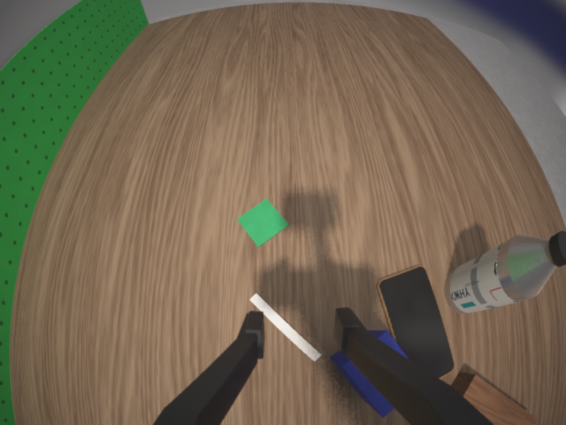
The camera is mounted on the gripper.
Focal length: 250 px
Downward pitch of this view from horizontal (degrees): 64 deg
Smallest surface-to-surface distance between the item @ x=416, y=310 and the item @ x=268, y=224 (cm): 14 cm
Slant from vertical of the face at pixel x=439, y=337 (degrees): 90 deg
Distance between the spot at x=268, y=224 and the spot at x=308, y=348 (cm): 17 cm
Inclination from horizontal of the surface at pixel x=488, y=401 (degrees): 0 deg
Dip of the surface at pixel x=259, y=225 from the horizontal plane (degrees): 0 deg
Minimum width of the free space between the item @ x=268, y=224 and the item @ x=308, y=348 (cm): 6 cm
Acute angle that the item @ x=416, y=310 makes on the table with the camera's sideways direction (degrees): 76 deg
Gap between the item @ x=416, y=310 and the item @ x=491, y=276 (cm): 2 cm
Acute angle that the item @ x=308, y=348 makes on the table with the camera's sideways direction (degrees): 45 deg
